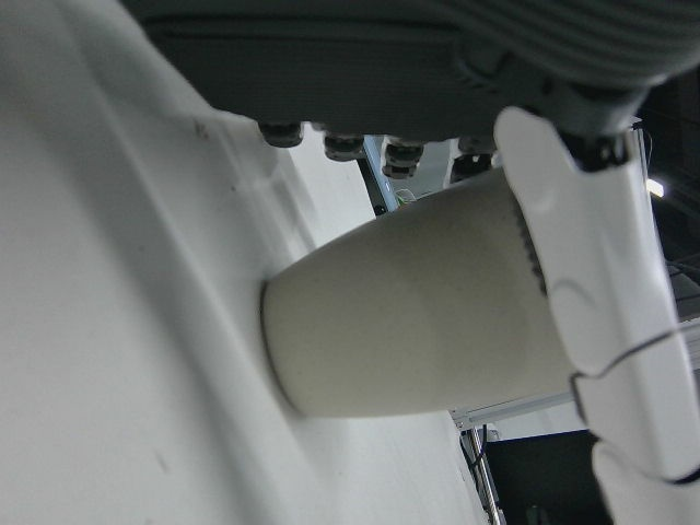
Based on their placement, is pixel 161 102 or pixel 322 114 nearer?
pixel 322 114

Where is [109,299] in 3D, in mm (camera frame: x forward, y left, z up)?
(98, 47, -7)

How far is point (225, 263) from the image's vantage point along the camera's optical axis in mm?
154

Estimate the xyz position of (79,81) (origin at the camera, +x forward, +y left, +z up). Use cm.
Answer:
(11.0, 5.9, 3.9)

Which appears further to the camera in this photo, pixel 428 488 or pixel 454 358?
pixel 428 488

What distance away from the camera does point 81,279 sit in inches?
3.60

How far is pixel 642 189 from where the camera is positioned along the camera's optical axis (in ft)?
0.237

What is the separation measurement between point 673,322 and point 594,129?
3.3 centimetres

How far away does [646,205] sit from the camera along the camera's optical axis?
0.075m

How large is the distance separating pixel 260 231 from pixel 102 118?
0.085 metres

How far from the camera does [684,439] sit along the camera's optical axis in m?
0.079

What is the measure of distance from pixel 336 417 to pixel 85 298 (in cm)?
10.0

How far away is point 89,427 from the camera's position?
0.083 meters

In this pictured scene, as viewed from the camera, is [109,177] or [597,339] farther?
[109,177]

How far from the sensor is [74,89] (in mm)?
108

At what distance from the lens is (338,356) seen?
0.499 ft

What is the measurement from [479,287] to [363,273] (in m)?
0.034

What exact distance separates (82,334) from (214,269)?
2.34 inches

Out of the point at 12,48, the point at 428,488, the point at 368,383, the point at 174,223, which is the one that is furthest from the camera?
the point at 428,488

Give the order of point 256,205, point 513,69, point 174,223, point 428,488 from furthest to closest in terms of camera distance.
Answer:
point 428,488 → point 256,205 → point 174,223 → point 513,69

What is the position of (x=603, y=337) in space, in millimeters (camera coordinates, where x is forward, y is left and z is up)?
(78, -39, -12)

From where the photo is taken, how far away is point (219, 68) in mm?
83

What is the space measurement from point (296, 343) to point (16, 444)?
0.306 feet
